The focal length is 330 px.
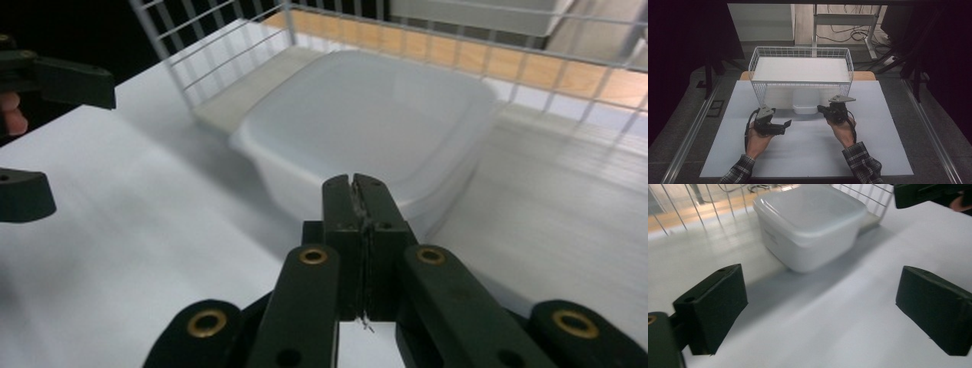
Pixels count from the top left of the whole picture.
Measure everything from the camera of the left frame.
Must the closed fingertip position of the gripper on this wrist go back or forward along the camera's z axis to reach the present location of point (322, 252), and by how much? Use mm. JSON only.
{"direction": "back", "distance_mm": 39}

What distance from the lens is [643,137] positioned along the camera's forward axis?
229mm

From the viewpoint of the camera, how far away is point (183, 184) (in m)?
0.286

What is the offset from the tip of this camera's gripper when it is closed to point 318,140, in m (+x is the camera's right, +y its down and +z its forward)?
(-0.011, -0.029, 0.063)

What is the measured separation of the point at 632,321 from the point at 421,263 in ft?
0.506

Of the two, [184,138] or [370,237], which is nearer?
[370,237]

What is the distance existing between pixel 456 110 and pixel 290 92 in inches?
3.85

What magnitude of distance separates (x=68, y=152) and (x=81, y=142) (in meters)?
0.016

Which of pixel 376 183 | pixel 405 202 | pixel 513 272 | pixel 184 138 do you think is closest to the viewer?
pixel 376 183

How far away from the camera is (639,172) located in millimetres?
207

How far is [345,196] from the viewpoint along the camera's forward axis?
95mm

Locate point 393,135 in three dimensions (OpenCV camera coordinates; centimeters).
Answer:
(3.7, -2.5, 17.4)

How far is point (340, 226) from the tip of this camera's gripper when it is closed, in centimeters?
3.3

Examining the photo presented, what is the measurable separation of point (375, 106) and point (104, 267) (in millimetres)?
222

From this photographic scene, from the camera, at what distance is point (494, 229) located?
0.194 meters

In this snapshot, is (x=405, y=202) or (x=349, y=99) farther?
(x=349, y=99)

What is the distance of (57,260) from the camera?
252mm

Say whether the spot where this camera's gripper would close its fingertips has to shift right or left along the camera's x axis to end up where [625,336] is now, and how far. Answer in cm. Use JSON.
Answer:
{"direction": "right", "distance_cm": 4.0}

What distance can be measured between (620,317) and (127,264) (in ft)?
0.961

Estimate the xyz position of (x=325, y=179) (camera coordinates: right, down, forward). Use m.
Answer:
(0.001, -0.002, 0.158)

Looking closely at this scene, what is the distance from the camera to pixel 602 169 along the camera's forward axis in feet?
0.697

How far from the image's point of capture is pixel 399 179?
15.2 centimetres

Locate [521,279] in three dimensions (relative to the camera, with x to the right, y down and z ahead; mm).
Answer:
(104, 50, 172)

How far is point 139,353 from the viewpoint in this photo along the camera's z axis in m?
0.195

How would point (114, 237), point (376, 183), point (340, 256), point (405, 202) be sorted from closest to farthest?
point (340, 256) → point (376, 183) → point (405, 202) → point (114, 237)

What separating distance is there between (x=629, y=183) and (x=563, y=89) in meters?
0.142

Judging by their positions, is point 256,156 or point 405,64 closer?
point 256,156
